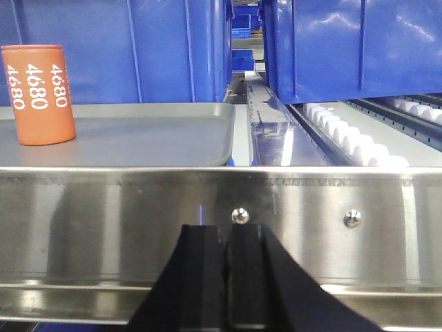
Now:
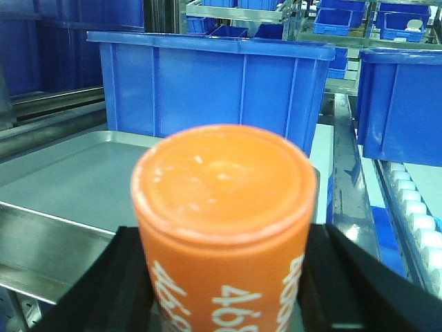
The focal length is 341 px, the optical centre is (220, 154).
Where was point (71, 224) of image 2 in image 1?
out of view
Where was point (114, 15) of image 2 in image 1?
out of view
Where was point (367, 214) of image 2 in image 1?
[289, 119]
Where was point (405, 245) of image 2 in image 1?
[334, 156]
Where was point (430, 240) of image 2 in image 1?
[357, 140]
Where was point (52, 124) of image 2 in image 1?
out of view
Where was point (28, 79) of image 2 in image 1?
out of view
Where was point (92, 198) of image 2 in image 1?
out of view
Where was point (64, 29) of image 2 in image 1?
out of view
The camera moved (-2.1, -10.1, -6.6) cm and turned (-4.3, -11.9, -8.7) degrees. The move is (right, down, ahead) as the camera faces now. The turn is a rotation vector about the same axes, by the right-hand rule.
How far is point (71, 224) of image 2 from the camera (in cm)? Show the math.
Same point in image 1: out of view, so can't triangulate
Depth by eye ~ 29.4 cm
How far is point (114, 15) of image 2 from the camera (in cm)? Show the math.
Same point in image 1: out of view, so can't triangulate
Depth by eye ~ 90.5 cm
